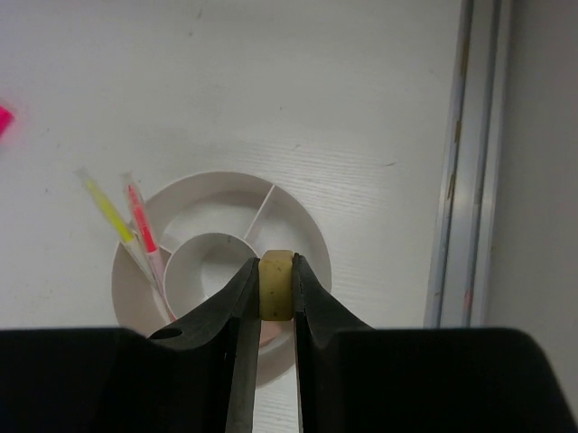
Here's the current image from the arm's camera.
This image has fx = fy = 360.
By my estimate, the spot at <430, 48> is 355 mm from the camera.
A straight line from the spot at <176, 407> to the spot at <209, 216> would be 274 mm long.
Looking through the camera, the spot at <271, 277> is about 129 mm away.
Comparing the spot at <500, 179> and the spot at <209, 216>, the smaller distance from the camera belongs to the spot at <209, 216>.
Relative to the camera, the spot at <176, 407> sits at a depth of 49 mm.
The spot at <486, 27> has a depth from the camera of 373 mm.
From where the picture was taken, the spot at <298, 290> is about 104 mm away.
